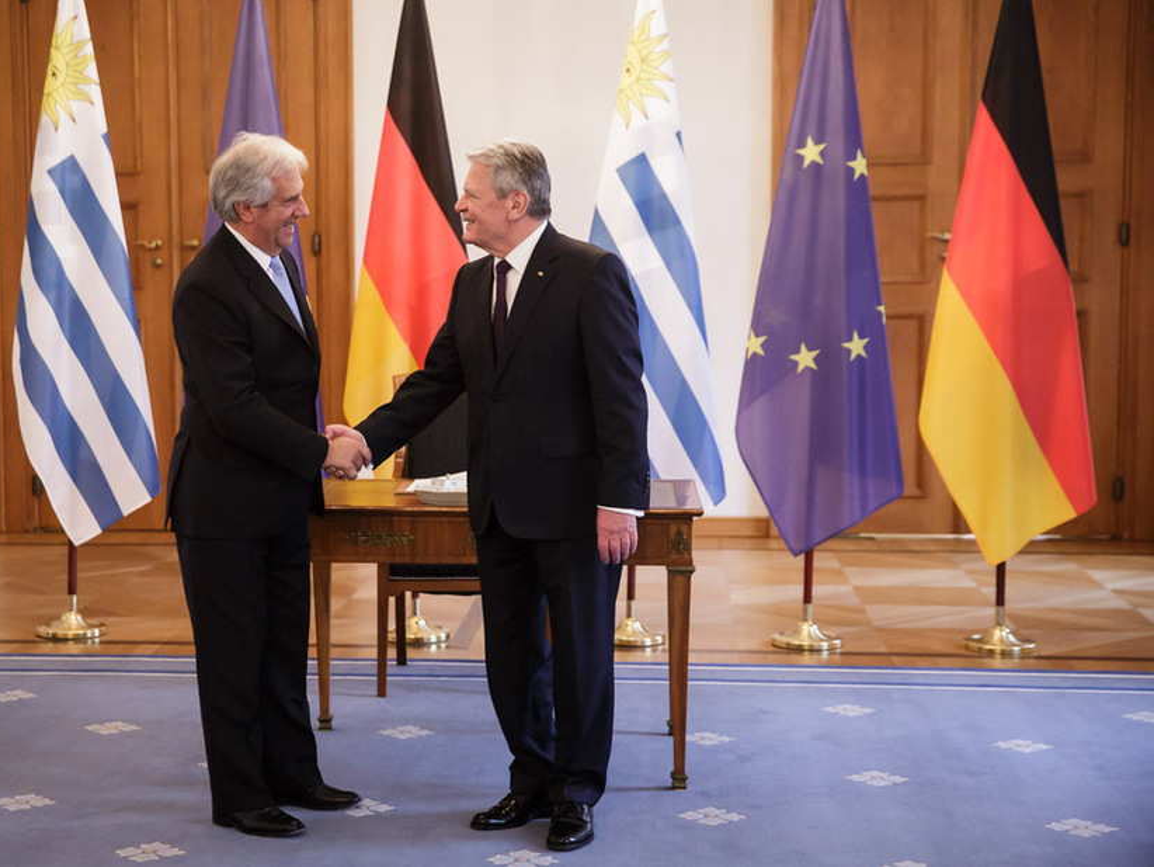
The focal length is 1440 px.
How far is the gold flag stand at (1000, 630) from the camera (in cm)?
492.6
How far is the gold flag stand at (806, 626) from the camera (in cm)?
496.1
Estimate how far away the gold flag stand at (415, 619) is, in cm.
506.6
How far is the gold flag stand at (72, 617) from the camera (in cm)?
514.5
